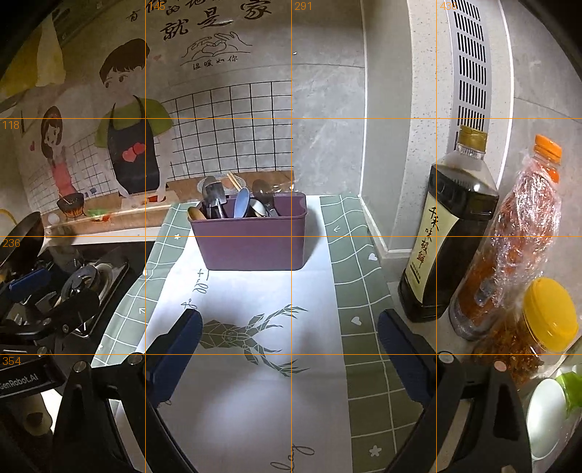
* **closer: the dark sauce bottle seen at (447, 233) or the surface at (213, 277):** the dark sauce bottle seen at (447, 233)
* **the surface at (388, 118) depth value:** 274 millimetres
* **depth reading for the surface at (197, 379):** 228 millimetres
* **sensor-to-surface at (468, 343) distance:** 231 millimetres
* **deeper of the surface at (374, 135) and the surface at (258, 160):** the surface at (258, 160)
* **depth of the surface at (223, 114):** 377 millimetres
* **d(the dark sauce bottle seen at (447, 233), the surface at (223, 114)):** 432 millimetres
